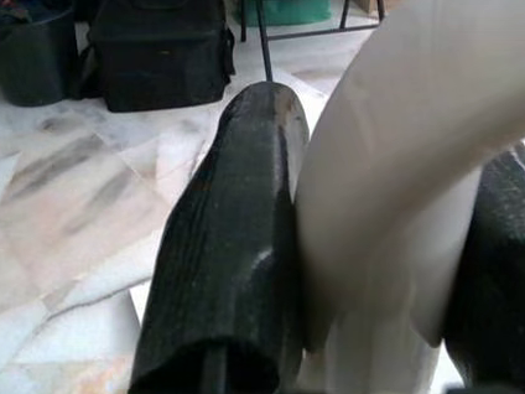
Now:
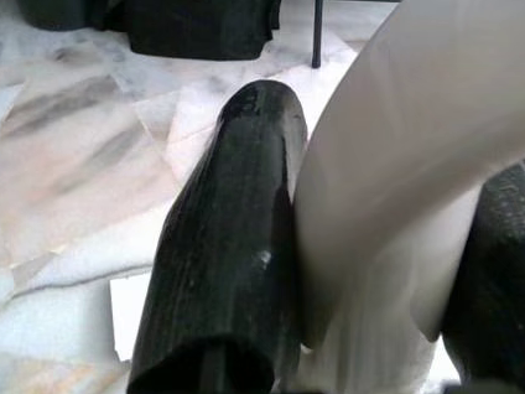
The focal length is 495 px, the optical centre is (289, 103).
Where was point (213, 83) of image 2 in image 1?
[186, 125]
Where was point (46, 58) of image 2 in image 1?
[35, 130]
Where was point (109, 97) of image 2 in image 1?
[97, 151]
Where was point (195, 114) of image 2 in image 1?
[175, 153]
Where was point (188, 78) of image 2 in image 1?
[164, 125]
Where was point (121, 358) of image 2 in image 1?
hidden
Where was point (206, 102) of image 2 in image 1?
[183, 141]
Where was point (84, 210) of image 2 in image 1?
[95, 242]
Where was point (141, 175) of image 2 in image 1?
[138, 207]
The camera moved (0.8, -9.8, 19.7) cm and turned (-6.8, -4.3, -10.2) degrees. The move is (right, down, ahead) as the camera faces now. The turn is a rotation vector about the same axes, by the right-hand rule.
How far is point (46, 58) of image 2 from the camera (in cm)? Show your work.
Match in image 1: (35, 130)
Lens distortion: small
With the camera's turn undone = (35, 130) rotated by (6.8, 4.3, 10.2) degrees = (83, 31)
Disparity in x = 83 - 46 = 37 px
Pixels from centre = 83 - 289 = -206 px
Depth = (focal length * move right - pixels from centre * move ahead) / disparity = (495 * 0.8 - (-206) * 19.7) / 37 = (396 - (-4058.2)) / 37 = 4454.2 / 37 = 120.4 cm
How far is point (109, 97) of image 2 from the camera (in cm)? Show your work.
Match in image 1: (97, 151)
Lens distortion: small
With the camera's turn undone = (97, 151) rotated by (6.8, 4.3, 10.2) degrees = (138, 61)
Disparity in y = 61 - 97 = -36 px
Pixels from centre = 61 - 103 = -42 px
Depth = (focal length * move down - pixels from centre * move ahead) / disparity = (495 * (-9.8) - (-42) * 19.7) / (-36) = (-4851 - (-827.4)) / (-36) = -4023.6 / (-36) = 111.8 cm
